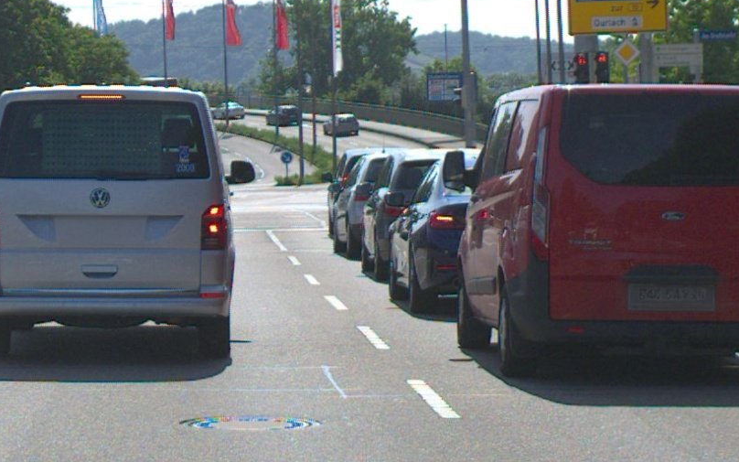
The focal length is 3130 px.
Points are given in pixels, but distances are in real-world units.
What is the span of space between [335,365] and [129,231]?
171 centimetres

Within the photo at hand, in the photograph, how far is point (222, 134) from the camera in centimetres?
2159

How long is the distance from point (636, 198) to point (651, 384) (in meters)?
1.24

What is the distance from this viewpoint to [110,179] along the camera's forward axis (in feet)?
70.6

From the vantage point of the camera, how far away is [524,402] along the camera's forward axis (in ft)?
61.5

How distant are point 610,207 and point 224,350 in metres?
3.44

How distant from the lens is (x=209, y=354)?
22750 millimetres

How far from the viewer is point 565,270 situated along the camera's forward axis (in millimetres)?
20446

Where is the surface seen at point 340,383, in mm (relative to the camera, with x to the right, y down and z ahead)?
(-187, 973, 20099)

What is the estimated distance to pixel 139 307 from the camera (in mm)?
21449

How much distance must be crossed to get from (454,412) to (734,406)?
1.70 meters

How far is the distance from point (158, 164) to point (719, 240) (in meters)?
3.96

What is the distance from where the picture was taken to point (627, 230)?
20447 millimetres

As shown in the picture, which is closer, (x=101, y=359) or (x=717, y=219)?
(x=717, y=219)

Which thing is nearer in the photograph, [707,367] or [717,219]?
[717,219]

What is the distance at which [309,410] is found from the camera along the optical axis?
1830cm

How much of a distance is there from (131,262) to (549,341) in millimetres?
2939

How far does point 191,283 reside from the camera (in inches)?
851

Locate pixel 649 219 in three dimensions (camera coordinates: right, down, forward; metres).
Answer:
(1.82, -0.08, 20.45)

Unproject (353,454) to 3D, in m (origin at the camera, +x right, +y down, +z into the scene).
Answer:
(-0.08, 1.10, 15.53)
